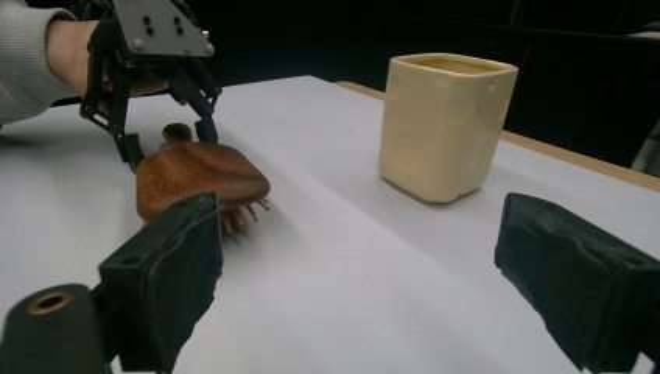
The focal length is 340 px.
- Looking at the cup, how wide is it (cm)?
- 9.6 cm.
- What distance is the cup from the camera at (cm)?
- 23.7 cm.
